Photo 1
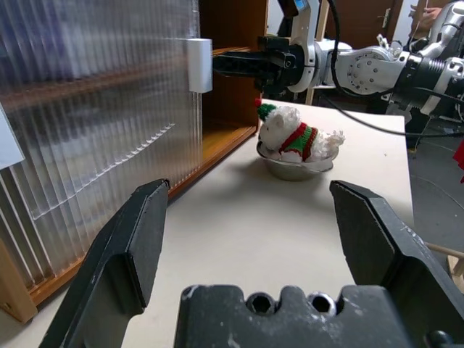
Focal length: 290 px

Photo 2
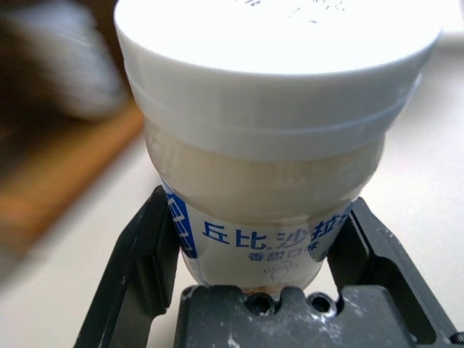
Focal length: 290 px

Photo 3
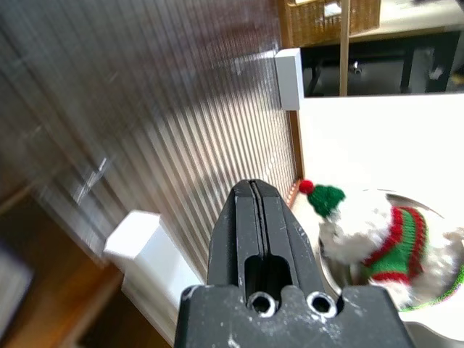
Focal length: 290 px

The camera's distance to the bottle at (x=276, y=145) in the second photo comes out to 0.053 m.
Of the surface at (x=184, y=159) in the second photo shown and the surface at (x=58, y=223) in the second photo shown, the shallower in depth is the surface at (x=184, y=159) in the second photo shown.
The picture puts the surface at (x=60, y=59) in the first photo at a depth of 0.208 m.
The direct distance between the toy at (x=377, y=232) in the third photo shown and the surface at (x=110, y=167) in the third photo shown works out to 0.193 m.
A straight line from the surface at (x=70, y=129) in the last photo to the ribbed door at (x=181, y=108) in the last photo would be 0.067 m long.
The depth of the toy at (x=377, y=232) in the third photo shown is 0.215 m.
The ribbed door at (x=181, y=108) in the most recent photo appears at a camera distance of 0.160 m.
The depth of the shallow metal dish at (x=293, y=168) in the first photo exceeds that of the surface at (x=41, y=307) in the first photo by 0.164 m.
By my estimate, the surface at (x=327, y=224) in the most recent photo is 0.234 m from the camera.
